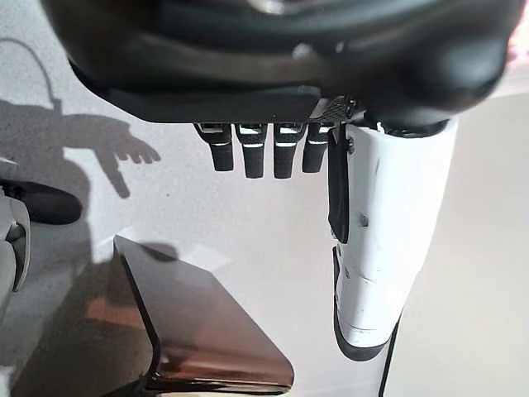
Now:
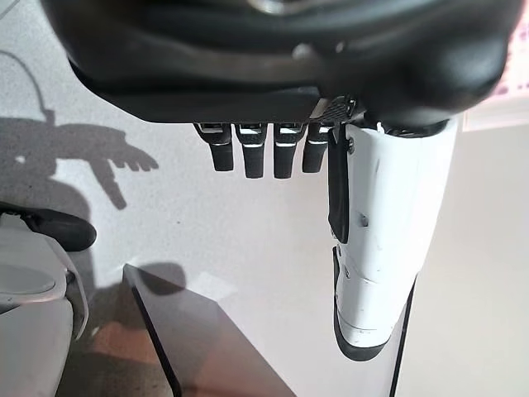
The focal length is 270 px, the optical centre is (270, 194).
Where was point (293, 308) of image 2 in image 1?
[288, 279]
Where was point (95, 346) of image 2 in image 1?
[90, 312]
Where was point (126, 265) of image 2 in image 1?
[116, 236]
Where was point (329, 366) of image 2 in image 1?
[325, 333]
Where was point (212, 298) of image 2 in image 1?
[207, 269]
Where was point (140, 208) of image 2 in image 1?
[128, 180]
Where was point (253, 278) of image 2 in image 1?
[247, 249]
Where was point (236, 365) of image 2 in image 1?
[223, 327]
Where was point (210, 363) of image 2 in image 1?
[194, 324]
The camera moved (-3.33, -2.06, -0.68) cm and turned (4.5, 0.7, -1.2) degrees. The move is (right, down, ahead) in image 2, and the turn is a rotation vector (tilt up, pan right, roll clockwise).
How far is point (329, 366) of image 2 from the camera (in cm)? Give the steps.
Match in image 1: (325, 333)
Lens distortion: small
Without the rotation = (325, 333) rotated by (-4.5, -0.7, 1.2) degrees = (321, 362)
Disparity in x = 321 − 329 = -8 px, too small to triangulate
Depth ≈ 106.0 cm
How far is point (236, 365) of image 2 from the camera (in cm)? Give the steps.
Match in image 1: (223, 327)
Lens distortion: small
Without the rotation = (223, 327) rotated by (-4.5, -0.7, 1.2) degrees = (214, 354)
Disparity in x = 214 − 236 = -22 px
Pixels from centre = 214 − 270 = -56 px
Depth = (focal length × move right − pixels from centre × move ahead) / disparity = (270 × (-3.33) − (-56) × (-0.68)) / (-22) = (-899.1 − 38.08) / (-22) = -937.18 / (-22) = 42.6 cm
